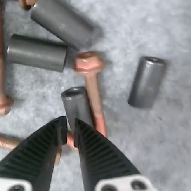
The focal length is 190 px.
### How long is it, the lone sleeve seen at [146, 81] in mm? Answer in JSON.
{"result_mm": 37}

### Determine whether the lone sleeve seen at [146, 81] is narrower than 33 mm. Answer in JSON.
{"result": true}

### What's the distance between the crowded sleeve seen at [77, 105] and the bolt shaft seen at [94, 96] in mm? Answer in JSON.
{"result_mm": 14}

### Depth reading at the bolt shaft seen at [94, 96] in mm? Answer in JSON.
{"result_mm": 133}

